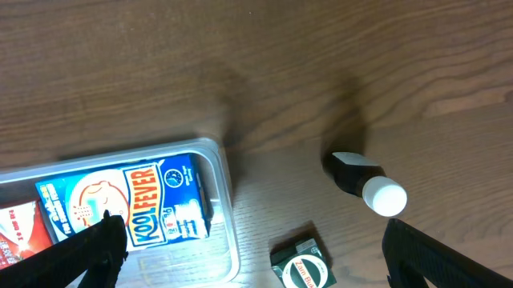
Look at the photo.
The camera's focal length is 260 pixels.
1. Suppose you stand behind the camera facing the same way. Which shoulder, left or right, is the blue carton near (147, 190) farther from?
right
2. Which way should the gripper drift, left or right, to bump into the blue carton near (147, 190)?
left
